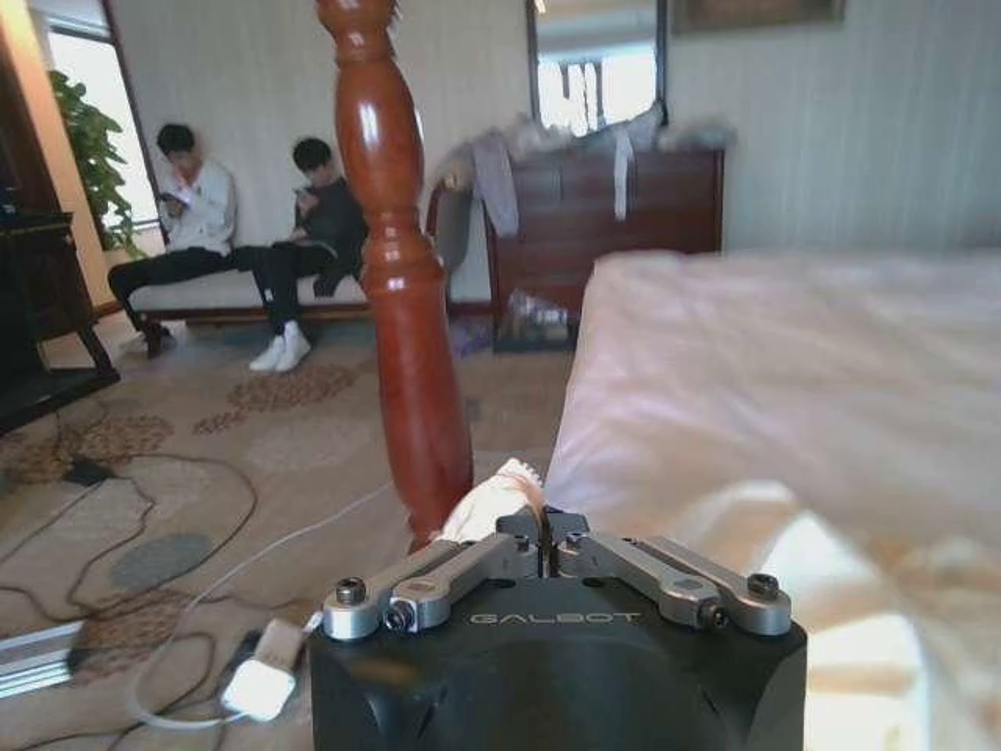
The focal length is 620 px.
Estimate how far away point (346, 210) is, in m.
3.401
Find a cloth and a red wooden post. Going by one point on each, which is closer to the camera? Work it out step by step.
Cloth: pixel (207, 226), depth ≈ 363.3 cm
Red wooden post: pixel (377, 118), depth ≈ 56.1 cm
Compare the depths: 56.1 < 363.3
Closer: red wooden post
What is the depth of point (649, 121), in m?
2.931
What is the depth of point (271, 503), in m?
1.854
